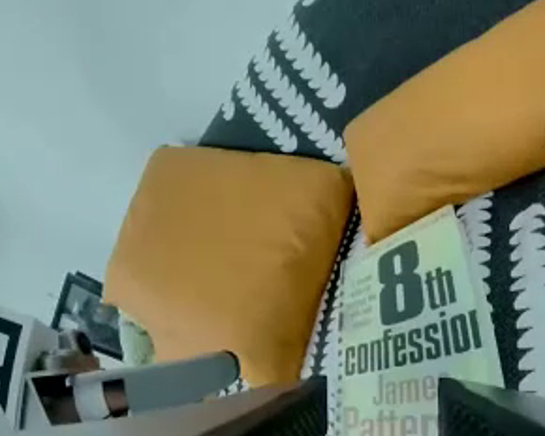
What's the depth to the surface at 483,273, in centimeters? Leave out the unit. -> 20.8
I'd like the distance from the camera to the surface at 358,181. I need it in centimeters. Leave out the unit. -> 34.7
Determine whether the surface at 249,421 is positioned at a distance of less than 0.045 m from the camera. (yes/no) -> No
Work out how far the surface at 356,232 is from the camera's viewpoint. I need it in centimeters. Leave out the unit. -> 45.8
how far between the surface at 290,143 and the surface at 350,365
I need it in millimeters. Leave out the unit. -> 377
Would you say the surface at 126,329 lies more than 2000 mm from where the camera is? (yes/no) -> No
